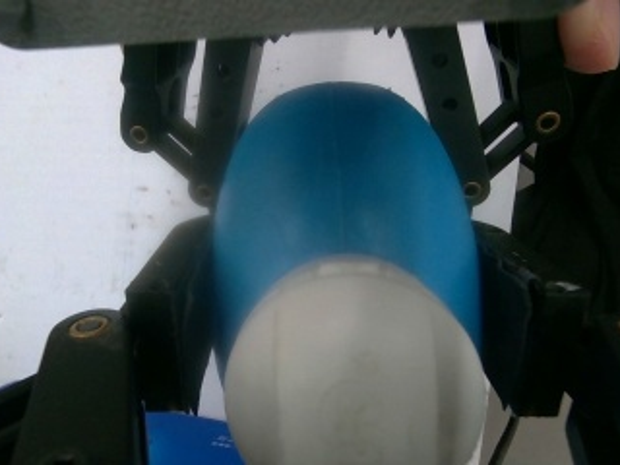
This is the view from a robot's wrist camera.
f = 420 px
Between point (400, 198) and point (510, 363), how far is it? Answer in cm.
3.6 centimeters
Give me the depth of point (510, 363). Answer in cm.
7.6 centimeters
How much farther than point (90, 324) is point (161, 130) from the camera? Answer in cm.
3.9 centimeters
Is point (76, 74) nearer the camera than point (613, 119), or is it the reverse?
Point (76, 74)
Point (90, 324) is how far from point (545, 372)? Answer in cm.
7.8 centimeters
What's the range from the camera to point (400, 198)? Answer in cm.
6.9 centimeters
